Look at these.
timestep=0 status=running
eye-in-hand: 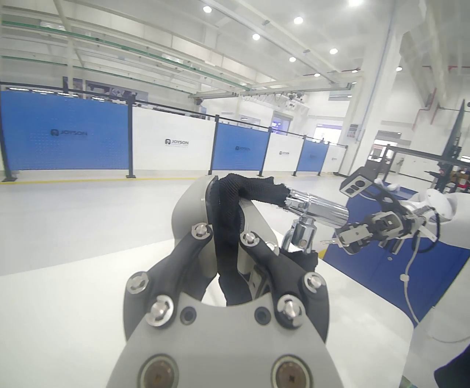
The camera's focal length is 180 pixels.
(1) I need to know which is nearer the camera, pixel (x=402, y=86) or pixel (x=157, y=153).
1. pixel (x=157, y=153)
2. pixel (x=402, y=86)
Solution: 1.
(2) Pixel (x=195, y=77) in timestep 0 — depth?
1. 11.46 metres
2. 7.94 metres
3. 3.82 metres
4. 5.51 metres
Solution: 4.
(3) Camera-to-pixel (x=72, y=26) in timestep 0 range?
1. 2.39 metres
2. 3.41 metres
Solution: 2.
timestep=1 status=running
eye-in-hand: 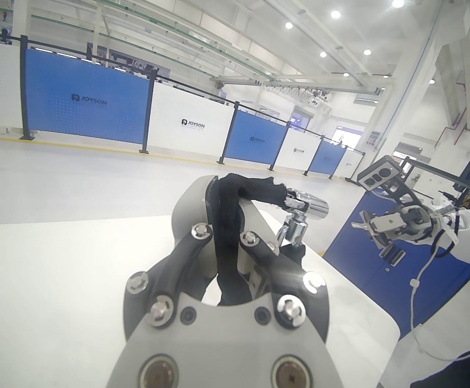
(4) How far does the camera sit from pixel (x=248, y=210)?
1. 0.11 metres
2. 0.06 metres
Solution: 1.
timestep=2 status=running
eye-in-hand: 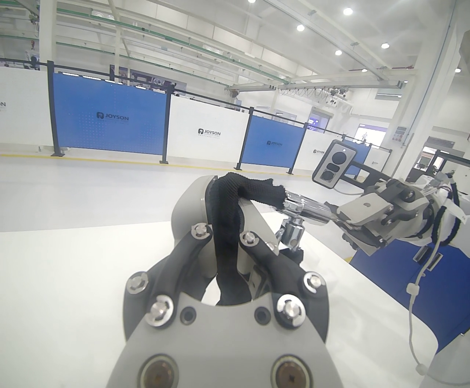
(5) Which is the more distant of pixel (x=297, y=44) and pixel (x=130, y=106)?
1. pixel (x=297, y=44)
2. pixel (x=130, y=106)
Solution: 1.
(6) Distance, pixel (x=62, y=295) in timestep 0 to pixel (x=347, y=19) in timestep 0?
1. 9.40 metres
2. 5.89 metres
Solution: 2.
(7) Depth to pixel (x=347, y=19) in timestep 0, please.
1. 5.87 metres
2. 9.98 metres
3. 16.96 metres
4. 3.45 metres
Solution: 4.
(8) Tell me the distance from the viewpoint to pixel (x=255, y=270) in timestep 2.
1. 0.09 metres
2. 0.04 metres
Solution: 1.
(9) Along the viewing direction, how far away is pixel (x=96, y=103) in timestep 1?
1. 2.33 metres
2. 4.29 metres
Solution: 1.
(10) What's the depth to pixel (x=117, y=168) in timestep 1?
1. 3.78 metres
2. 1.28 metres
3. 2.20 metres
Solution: 3.
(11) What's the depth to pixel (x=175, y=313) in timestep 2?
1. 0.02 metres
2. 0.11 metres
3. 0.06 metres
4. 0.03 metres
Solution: 3.
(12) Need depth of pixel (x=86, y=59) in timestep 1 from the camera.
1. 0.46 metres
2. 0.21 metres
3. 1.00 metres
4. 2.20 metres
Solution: 4.
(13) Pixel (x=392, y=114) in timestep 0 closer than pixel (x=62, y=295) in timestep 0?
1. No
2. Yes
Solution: 1.
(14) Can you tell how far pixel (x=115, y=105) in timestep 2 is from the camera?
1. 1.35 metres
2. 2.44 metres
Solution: 2.
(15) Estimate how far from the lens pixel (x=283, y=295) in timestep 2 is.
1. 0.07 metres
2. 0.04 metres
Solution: 1.
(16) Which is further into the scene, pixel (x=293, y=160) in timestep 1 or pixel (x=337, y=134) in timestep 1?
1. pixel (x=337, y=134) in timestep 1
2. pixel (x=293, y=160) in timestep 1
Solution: 1.
